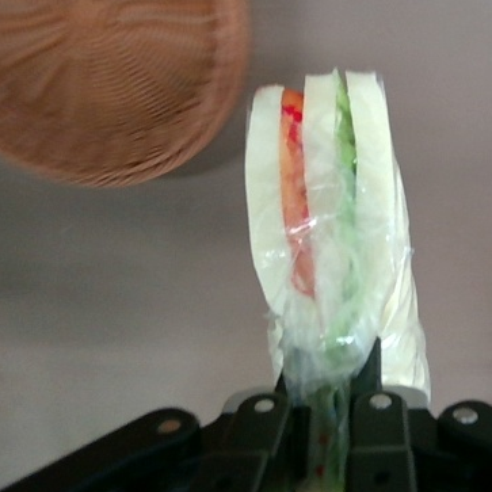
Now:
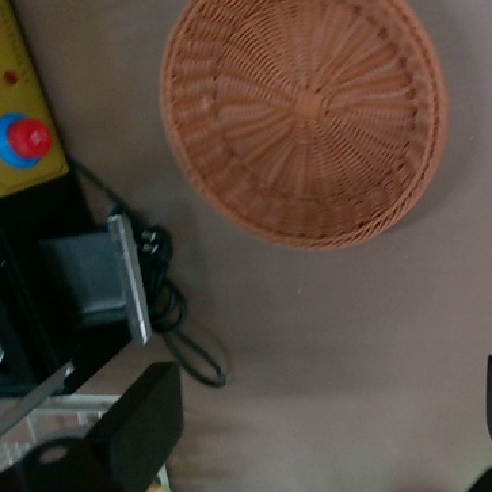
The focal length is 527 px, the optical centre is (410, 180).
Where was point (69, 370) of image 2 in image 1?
out of view
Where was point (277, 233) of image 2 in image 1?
[30, 158]
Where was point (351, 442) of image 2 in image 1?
[117, 399]
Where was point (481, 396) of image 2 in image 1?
[264, 365]
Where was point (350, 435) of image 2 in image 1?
[116, 392]
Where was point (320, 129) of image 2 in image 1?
[101, 44]
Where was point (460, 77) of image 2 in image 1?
[275, 18]
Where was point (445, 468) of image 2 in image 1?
hidden
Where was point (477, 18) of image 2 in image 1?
out of view
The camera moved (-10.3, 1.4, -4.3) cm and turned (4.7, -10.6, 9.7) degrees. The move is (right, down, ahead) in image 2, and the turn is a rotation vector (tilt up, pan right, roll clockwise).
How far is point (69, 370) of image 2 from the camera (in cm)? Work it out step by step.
In image 1: out of view, so can't triangulate
Estimated depth ≈ 57.0 cm
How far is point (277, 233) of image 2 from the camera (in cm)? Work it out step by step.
In image 1: (30, 158)
Lens distortion: small
Without the rotation = (30, 158) rotated by (-4.7, 10.6, -9.7) degrees = (165, 251)
Parallax in x = 165 - 277 = -112 px
Pixels from centre = 165 - 410 = -245 px
Depth = (focal length × move right - pixels from centre × move ahead) / parallax = (527 × (-10.3) - (-245) × (-4.3)) / (-112) = (-5428.1 - 1053.5) / (-112) = -6481.6 / (-112) = 57.9 cm
